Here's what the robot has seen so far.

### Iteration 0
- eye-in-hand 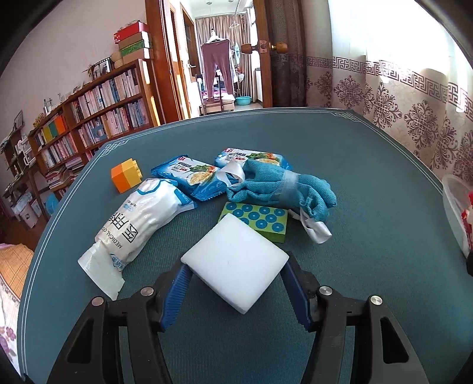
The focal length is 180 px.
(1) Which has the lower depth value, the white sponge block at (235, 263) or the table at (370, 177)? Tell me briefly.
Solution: The white sponge block is closest.
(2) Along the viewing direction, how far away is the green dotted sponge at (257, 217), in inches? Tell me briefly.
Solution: It's 6.4 inches away.
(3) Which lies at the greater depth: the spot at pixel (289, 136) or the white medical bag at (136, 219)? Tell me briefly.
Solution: The more distant is the spot at pixel (289, 136).
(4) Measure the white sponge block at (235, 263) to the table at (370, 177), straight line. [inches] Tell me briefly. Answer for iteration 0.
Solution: Somewhere around 9.2 inches.
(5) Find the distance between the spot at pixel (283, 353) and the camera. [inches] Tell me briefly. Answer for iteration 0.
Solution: It's roughly 3.6 inches from the lens.

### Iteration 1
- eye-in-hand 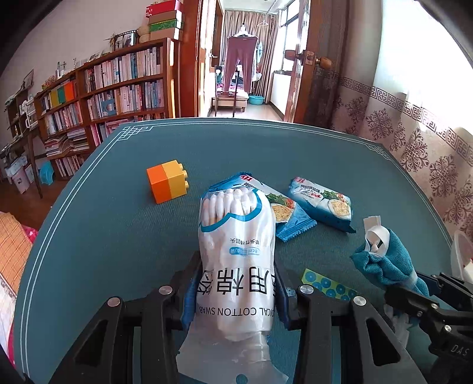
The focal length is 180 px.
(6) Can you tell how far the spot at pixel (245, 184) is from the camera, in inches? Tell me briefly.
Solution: It's 8.0 inches away.
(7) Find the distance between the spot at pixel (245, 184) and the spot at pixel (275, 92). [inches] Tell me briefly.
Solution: It comes to 159.5 inches.

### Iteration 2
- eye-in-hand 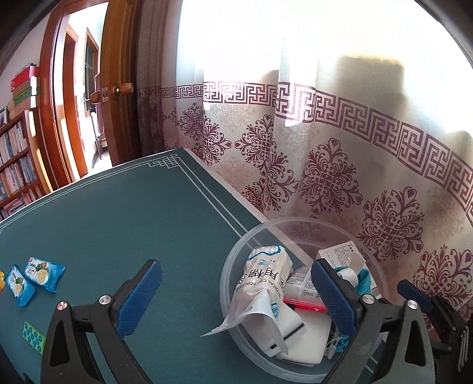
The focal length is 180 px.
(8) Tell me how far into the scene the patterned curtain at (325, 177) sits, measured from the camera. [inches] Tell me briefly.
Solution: I'd estimate 11.4 inches.
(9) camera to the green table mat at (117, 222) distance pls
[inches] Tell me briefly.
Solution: About 10.6 inches.
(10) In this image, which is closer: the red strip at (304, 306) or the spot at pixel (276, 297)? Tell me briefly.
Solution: The spot at pixel (276, 297) sits closer.

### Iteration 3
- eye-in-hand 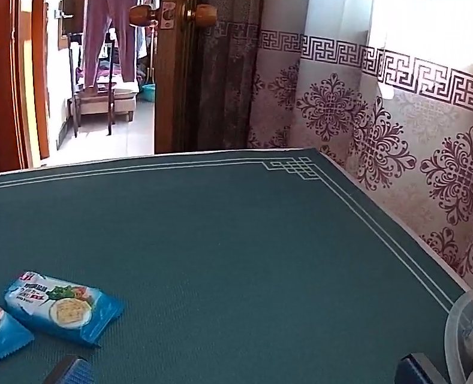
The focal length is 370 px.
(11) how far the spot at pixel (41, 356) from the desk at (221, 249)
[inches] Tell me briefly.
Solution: About 7.8 inches apart.
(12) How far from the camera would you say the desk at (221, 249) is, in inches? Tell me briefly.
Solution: Depth: 14.3 inches.
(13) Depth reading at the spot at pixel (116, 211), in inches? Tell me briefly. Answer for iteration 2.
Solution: 11.4 inches from the camera.
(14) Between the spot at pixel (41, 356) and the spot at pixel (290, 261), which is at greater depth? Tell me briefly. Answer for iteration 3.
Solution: That's the spot at pixel (290, 261).
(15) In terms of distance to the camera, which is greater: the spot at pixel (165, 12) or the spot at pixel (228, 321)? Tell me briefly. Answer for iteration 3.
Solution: The spot at pixel (165, 12) sits farther back.
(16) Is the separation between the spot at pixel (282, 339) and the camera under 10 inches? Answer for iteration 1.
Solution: Yes
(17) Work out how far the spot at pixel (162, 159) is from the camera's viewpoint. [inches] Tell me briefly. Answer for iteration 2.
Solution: It's about 17.8 inches away.
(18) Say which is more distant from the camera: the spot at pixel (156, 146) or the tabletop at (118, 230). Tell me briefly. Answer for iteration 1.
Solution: The more distant is the spot at pixel (156, 146).
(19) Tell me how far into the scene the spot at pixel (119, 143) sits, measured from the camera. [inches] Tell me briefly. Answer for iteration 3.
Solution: Approximately 111.6 inches.
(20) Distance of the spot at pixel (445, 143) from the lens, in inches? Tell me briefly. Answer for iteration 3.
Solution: Roughly 18.0 inches from the viewpoint.
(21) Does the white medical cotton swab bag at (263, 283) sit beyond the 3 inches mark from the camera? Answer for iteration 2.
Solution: Yes
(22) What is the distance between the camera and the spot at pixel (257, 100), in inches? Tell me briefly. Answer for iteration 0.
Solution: 145.0 inches.
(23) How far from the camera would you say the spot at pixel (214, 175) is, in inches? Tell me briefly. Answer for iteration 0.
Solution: Maybe 8.1 inches.
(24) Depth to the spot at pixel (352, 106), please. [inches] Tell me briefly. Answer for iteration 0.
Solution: Approximately 21.3 inches.
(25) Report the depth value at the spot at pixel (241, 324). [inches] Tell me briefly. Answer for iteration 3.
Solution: Roughly 10.9 inches.
